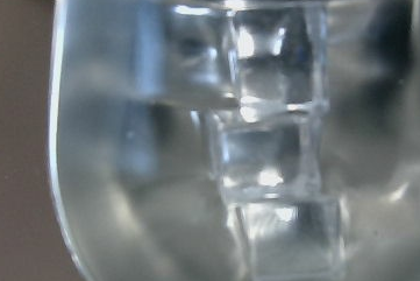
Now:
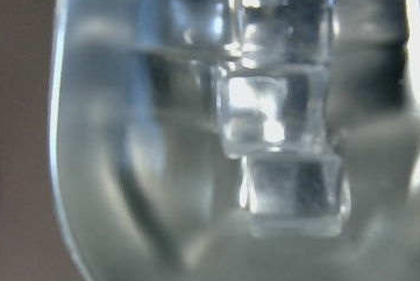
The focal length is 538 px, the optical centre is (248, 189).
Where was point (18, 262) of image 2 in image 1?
out of view
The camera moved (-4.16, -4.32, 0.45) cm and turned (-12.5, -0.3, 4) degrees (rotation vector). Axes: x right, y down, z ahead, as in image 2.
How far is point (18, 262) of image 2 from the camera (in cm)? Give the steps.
Match in image 1: out of view, so can't triangulate
Depth ≈ 37.3 cm
